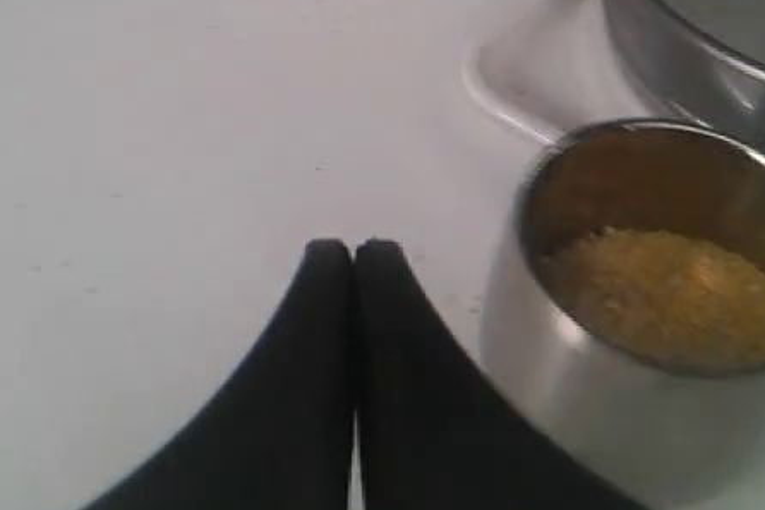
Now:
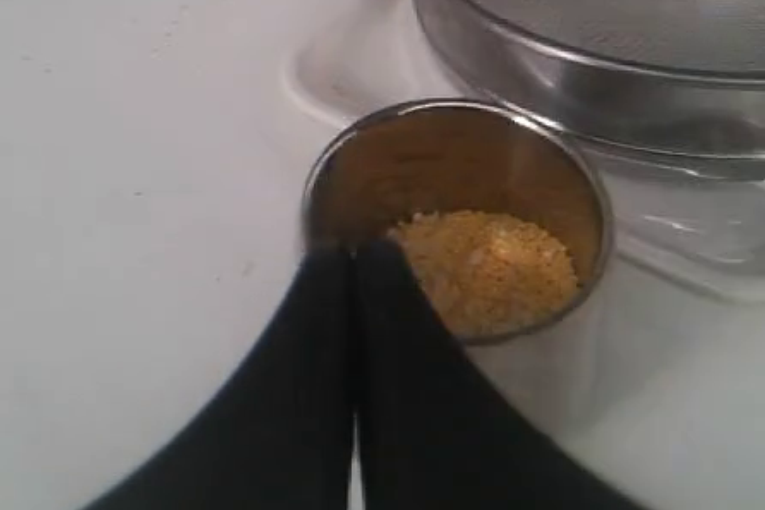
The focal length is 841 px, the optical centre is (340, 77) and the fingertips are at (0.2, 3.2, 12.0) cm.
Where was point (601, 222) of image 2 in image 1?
out of view
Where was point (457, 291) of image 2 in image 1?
[653, 312]
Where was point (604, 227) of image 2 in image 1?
out of view
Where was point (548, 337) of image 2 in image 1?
out of view
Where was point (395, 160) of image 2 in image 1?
[600, 175]
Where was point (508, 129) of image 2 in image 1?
[741, 164]
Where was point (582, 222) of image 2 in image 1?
out of view
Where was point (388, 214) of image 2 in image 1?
[578, 225]
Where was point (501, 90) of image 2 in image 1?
[697, 109]
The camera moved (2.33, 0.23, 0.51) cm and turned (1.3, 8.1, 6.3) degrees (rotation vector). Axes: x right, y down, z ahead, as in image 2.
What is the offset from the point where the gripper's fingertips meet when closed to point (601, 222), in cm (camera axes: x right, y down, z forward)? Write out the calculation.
Same point in image 1: out of view, so can't triangulate
Depth by eye ≈ 18.6 cm
Right of the camera = (x − centre x) × depth ÷ focal length = (601 − 340) × 18.6 ÷ 841 = 5.8 cm
Down from the camera = (y − centre y) × depth ÷ focal length = (222 − 77) × 18.6 ÷ 841 = 3.2 cm
From the fingertips = (right, down, depth) − fingertips = (5.8, 3.2, 18.6) − (0.2, 3.2, 12.0) = (5.6, 0.0, 6.6) cm
Between the fingers? no
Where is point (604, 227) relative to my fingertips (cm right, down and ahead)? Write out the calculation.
Same point in image 1: out of view, so can't triangulate
Depth by eye ≈ 18.3 cm
Right of the camera = (x − centre x) × depth ÷ focal length = (604 − 340) × 18.3 ÷ 841 = 5.7 cm
Down from the camera = (y − centre y) × depth ÷ focal length = (227 − 77) × 18.3 ÷ 841 = 3.3 cm
From the fingertips = (right, down, depth) − fingertips = (5.7, 3.3, 18.3) − (0.2, 3.2, 12.0) = (5.5, 0.1, 6.3) cm
Between the fingers? no
